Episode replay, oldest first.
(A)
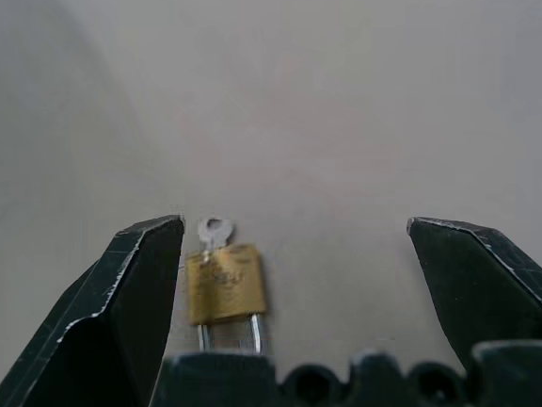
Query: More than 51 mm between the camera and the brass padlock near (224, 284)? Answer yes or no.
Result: Yes
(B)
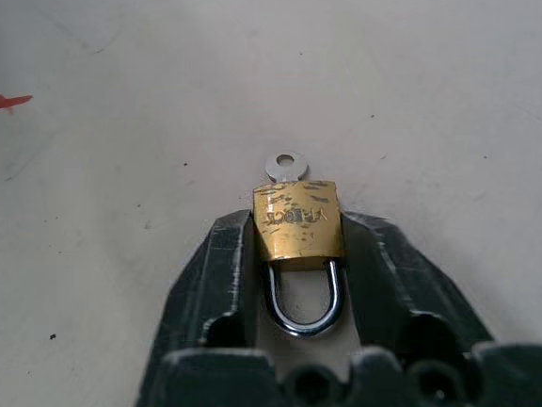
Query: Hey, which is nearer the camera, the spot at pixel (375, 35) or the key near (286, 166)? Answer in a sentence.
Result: Between the spot at pixel (375, 35) and the key near (286, 166), the one more in the foreground is the key near (286, 166).
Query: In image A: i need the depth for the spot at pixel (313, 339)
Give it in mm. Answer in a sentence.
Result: The distance from the camera to the spot at pixel (313, 339) is 109 mm.
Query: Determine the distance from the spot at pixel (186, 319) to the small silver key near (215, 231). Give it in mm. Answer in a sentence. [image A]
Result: Measured in 3D, the distance from the spot at pixel (186, 319) to the small silver key near (215, 231) is 31 mm.
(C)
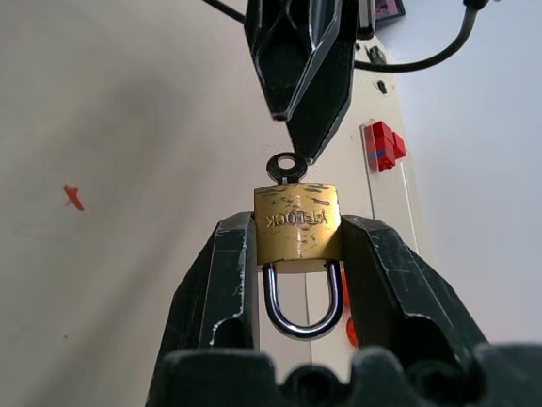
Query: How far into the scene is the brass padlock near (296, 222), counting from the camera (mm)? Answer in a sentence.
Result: The camera is separated from the brass padlock near (296, 222) by 100 mm.
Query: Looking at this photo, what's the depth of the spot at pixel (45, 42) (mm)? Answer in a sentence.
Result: From the viewpoint of this photo, the spot at pixel (45, 42) is 214 mm away.
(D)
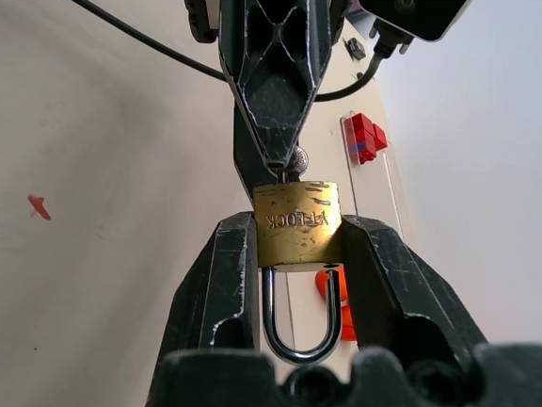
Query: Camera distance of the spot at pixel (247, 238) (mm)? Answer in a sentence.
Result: The distance between the lens and the spot at pixel (247, 238) is 87 mm.
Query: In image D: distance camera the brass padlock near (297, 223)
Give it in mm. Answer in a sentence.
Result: The z-distance from the camera to the brass padlock near (297, 223) is 101 mm.
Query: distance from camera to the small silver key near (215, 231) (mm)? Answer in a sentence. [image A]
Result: The z-distance from the camera to the small silver key near (215, 231) is 129 mm.
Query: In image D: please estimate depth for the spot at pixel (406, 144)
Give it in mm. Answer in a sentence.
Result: The distance from the camera to the spot at pixel (406, 144) is 674 mm.
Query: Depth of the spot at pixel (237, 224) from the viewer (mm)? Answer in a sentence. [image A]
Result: The distance between the lens and the spot at pixel (237, 224) is 130 mm.
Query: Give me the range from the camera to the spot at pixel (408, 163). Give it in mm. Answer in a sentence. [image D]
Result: The camera is separated from the spot at pixel (408, 163) by 662 mm.
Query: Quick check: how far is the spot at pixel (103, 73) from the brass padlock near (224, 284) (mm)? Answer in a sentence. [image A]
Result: The distance from the spot at pixel (103, 73) to the brass padlock near (224, 284) is 119 mm.
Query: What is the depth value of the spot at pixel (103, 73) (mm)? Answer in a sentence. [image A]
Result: The camera depth at the spot at pixel (103, 73) is 170 mm.
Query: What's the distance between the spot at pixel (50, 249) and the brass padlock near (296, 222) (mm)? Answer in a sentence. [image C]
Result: A string stretched from the spot at pixel (50, 249) to the brass padlock near (296, 222) would measure 148 mm.
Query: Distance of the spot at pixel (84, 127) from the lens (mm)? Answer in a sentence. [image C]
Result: The z-distance from the camera to the spot at pixel (84, 127) is 218 mm.
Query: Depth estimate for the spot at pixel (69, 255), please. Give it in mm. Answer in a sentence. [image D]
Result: The spot at pixel (69, 255) sits 204 mm from the camera.
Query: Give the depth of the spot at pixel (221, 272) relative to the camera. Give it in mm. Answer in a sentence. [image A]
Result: The camera's distance to the spot at pixel (221, 272) comes out to 117 mm.
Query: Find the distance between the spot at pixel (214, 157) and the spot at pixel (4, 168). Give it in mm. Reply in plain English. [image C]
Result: Straight-line distance, the spot at pixel (214, 157) to the spot at pixel (4, 168): 144 mm.
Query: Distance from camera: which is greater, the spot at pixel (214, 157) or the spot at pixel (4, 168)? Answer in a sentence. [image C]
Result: Of the spot at pixel (214, 157) and the spot at pixel (4, 168), the more distant from the viewpoint is the spot at pixel (214, 157).
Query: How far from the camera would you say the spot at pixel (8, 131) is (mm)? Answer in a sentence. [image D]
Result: The camera depth at the spot at pixel (8, 131) is 199 mm.
